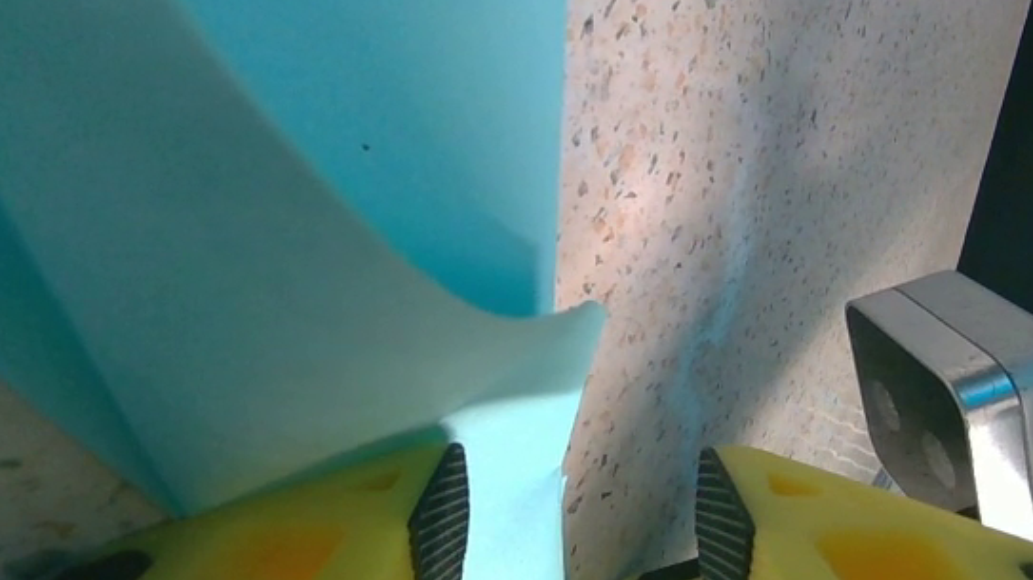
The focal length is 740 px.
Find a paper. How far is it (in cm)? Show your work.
Position in the image: (179, 291)
Opposite edges: (87, 444), (358, 79)
Span in the image = √((358 − 87)² + (444 − 79)²) = 455 px
Real span ≈ 3.9 cm
Distance = focal length × real span ÷ span in the image = 740 × 3.9 ÷ 455 = 6.3 cm
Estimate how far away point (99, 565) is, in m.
0.06
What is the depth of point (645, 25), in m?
0.11
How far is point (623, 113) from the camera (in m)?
0.11
